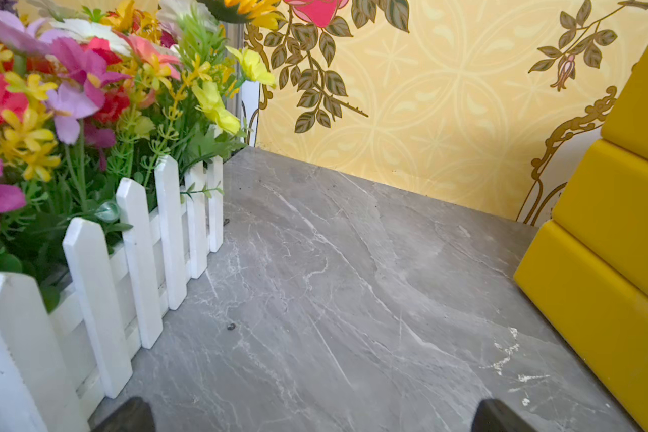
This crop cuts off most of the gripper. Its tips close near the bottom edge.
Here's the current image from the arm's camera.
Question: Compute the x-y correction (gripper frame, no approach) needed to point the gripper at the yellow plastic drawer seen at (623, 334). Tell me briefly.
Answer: It's 23.4 cm to the right and 9.2 cm down.

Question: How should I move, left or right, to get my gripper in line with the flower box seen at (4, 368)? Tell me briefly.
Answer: Looks like left.

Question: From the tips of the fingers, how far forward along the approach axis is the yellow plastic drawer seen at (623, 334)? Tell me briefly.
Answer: 12.7 cm in the pointing direction.

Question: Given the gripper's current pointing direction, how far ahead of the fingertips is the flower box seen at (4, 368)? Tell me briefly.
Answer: 3.4 cm along the approach axis.

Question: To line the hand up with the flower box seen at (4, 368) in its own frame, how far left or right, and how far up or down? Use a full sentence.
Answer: It's 12.1 cm to the left and 2.0 cm down in the gripper's frame.

